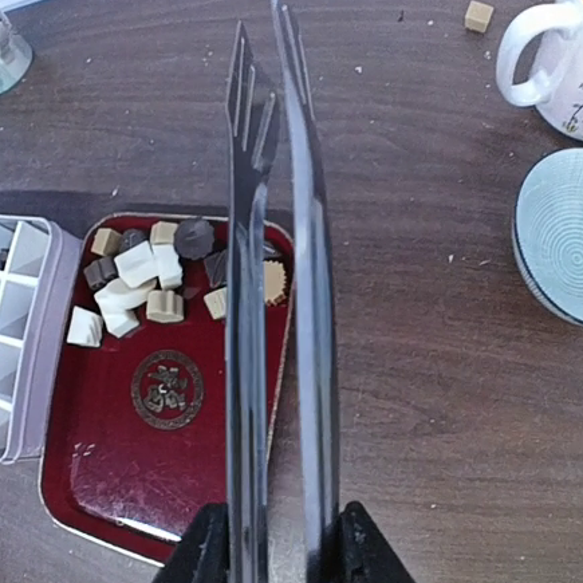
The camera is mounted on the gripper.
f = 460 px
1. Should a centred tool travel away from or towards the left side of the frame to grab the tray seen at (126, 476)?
towards
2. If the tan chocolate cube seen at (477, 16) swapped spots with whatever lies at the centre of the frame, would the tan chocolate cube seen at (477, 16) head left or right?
left
